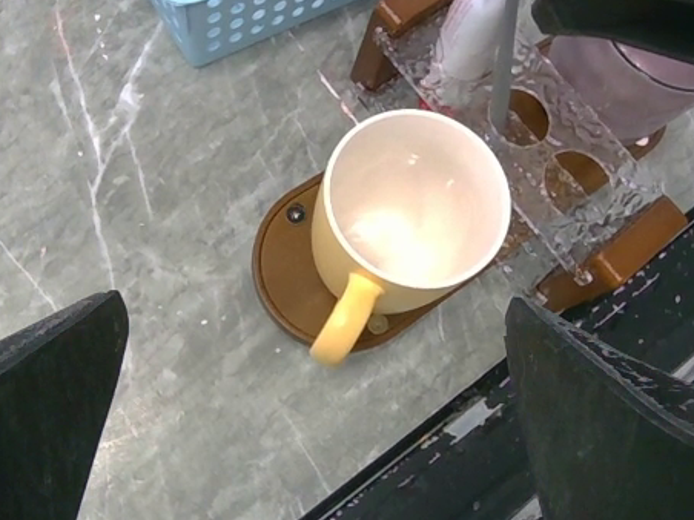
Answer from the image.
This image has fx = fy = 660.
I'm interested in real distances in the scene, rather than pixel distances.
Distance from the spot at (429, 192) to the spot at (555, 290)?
97 mm

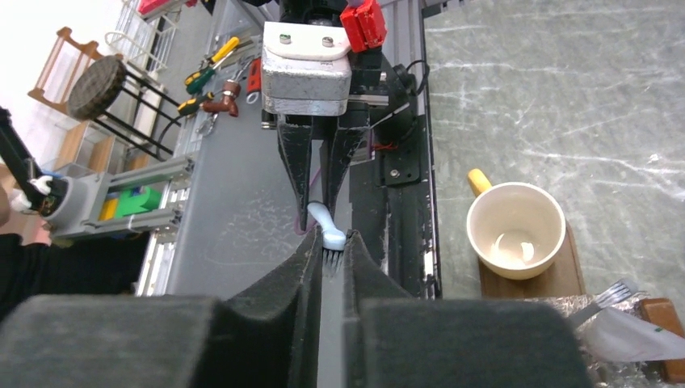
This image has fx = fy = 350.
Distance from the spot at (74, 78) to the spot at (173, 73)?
606 mm

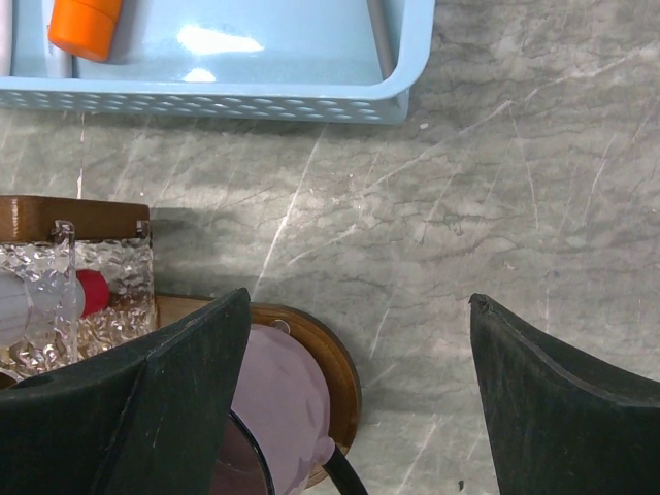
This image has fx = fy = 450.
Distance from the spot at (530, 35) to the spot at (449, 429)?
217 mm

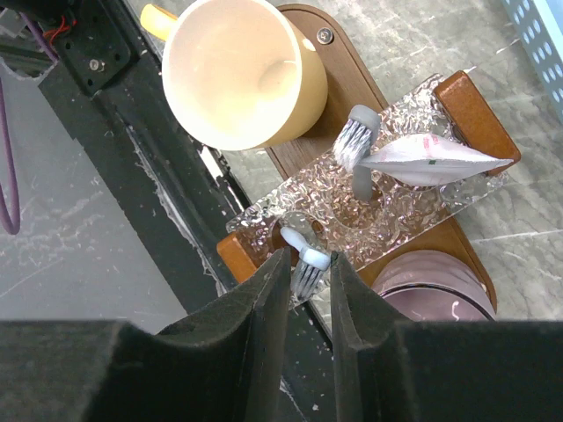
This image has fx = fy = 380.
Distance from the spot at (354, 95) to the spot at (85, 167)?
289 mm

